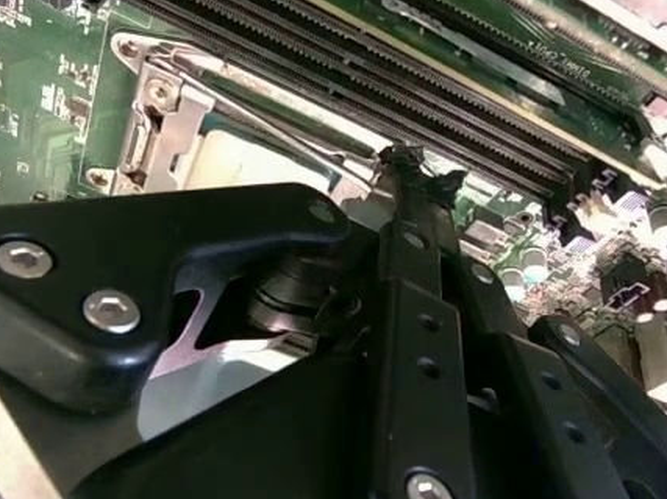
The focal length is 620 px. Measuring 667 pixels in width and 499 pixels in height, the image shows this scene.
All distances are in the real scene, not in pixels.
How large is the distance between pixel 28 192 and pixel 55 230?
0.16 meters

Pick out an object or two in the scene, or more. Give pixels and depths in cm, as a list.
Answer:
- cpu (242, 158): 18.1 cm

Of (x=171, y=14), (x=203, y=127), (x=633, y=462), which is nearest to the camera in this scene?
(x=633, y=462)

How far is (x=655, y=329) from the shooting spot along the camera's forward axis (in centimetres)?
20.8

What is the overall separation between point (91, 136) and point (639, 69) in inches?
6.61

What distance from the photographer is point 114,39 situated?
0.17m

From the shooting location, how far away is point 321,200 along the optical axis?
122mm

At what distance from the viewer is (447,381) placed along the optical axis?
0.08 meters

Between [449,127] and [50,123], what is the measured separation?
0.403 ft

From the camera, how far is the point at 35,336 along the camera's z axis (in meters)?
0.07

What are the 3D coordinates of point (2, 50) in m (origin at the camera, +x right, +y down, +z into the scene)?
(-0.094, -0.057, 0.179)

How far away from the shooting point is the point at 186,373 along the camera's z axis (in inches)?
9.97

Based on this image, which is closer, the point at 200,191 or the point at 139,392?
the point at 139,392

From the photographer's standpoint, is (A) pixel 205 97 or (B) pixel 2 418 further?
(A) pixel 205 97

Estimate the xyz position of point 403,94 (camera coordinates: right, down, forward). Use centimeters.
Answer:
(1.8, -4.0, 16.0)

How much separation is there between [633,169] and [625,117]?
0.03m

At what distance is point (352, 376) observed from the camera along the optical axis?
0.277 ft

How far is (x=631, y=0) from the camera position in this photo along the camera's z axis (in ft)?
0.23
